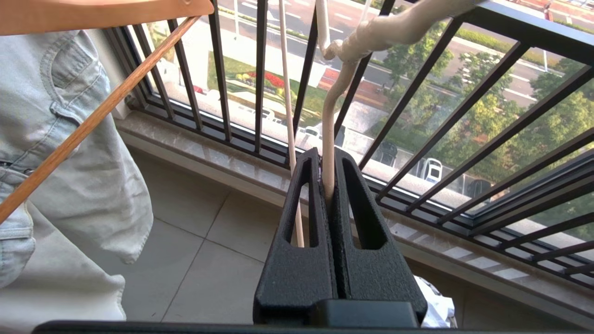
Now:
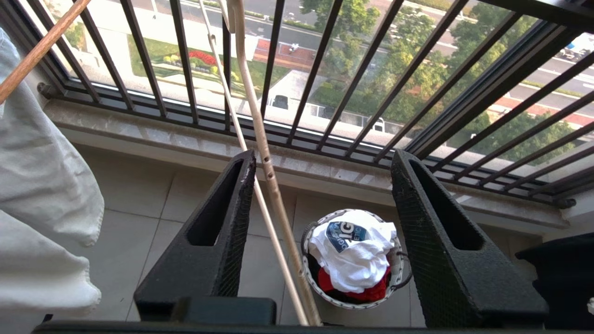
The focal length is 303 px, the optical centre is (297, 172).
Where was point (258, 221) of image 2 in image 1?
hidden
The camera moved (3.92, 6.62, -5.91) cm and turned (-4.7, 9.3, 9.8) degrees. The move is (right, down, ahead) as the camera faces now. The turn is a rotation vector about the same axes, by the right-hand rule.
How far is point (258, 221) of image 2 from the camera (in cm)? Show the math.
Match in image 1: hidden, so can't triangulate
Estimated depth ≈ 143.5 cm
